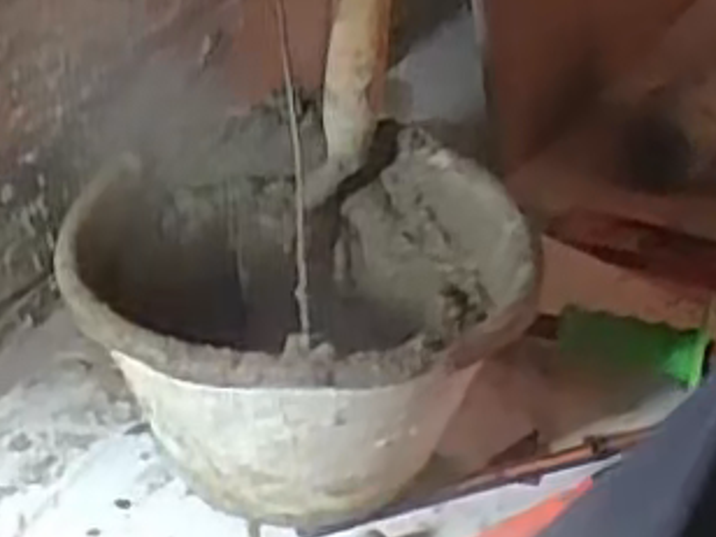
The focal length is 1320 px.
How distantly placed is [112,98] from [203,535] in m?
0.28

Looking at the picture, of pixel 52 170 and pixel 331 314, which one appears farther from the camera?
pixel 52 170

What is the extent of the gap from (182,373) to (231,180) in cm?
18.2

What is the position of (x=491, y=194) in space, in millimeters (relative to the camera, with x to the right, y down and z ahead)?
(78, -43, 769)

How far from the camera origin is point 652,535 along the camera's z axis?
31.5 cm

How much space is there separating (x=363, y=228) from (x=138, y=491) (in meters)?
0.20

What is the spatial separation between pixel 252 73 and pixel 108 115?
133 millimetres

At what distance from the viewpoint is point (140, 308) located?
80.9cm

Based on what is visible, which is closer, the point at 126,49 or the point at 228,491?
the point at 228,491

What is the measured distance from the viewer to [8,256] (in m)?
0.80

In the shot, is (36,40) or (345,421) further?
(36,40)

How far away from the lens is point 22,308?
82.8 centimetres

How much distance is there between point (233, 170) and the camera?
0.77m

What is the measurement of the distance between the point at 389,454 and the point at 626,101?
61.2 cm

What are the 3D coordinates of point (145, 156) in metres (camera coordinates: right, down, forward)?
(-0.119, -0.062, 0.736)

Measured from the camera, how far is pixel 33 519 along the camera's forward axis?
2.380 ft

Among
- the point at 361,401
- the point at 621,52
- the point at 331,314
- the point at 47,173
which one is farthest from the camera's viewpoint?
the point at 621,52

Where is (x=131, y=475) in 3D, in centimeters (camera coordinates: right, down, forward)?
(-13.1, 12.0, 76.2)

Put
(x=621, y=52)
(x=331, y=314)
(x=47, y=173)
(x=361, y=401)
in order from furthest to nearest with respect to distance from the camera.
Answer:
(x=621, y=52)
(x=47, y=173)
(x=331, y=314)
(x=361, y=401)

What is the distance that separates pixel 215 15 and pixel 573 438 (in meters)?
0.36

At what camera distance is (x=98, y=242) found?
0.76m

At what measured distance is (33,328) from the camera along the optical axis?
84.2 centimetres

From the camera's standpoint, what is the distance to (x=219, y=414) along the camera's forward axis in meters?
0.66
